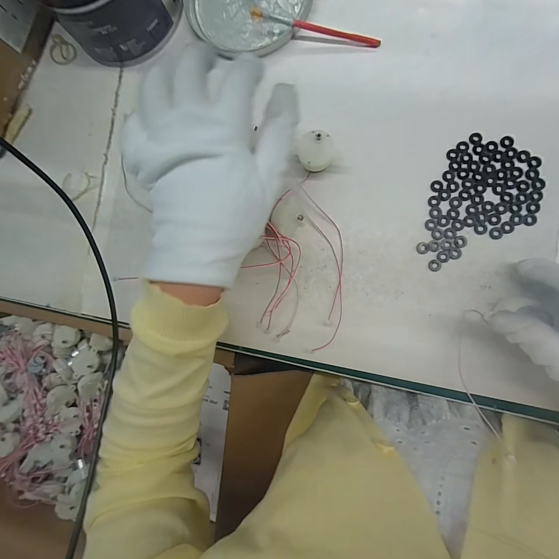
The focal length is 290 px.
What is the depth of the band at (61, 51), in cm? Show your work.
Edge pixels: (59, 34), (59, 65)
True size ≈ 3.5 cm
Size in pixels = 65 - 34 = 31 px
Depth = focal length × true size / size in pixels = 290 × 3.5 / 31 = 32.7 cm
